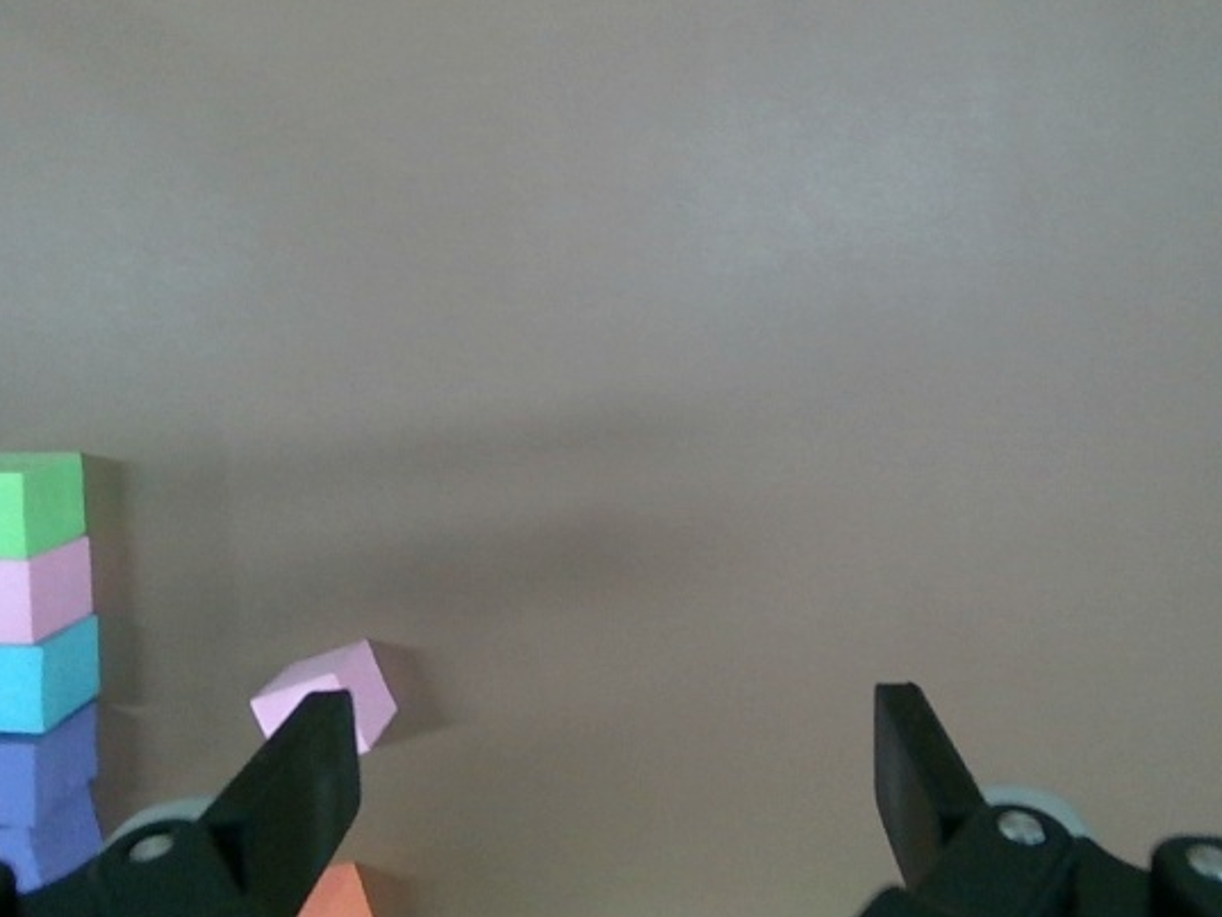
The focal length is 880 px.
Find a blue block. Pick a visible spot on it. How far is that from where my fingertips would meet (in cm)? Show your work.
Where the fingertips would meet: pixel (619, 697), depth ≈ 16.4 cm
Blue block: pixel (17, 690), depth ≈ 59.3 cm
Ahead = object depth - fingertip depth = 59.3 - 16.4 = 42.9 cm
Right of the fingertips ≈ -43.8 cm
Down from the fingertips ≈ 15.4 cm
Straight-line distance = √(ahead² + right² + down²) = √(42.9² + (-43.8)² + 15.4²) = 63.2 cm
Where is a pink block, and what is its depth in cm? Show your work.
Position in the image: (1, 601)
Edges: (11, 561), (24, 642)
Size in pixels = √((24 - 11)² + (642 - 561)²) = 82 px
Actual size ≈ 5.6 cm
Distance = focal length × actual size / size in pixels = 880 × 5.6 / 82 = 60.1 cm
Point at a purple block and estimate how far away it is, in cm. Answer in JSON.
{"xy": [42, 852], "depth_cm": 60.6}
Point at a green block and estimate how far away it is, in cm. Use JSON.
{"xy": [12, 504], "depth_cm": 57.9}
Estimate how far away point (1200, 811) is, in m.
0.65
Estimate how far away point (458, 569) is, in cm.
64.3
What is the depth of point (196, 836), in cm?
10.9
